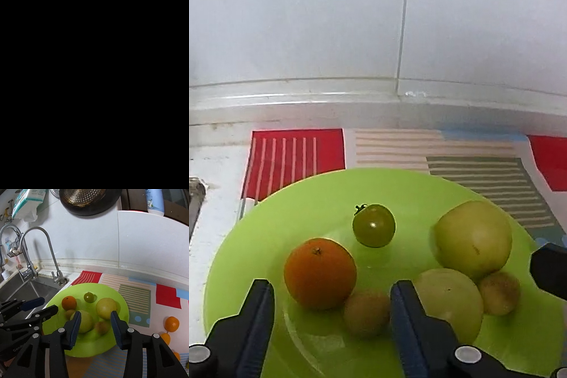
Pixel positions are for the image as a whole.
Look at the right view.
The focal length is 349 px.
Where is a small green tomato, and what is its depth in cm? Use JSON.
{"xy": [373, 225], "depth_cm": 22.3}
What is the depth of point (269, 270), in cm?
20.7
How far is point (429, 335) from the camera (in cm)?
8.6
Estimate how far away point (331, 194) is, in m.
0.257
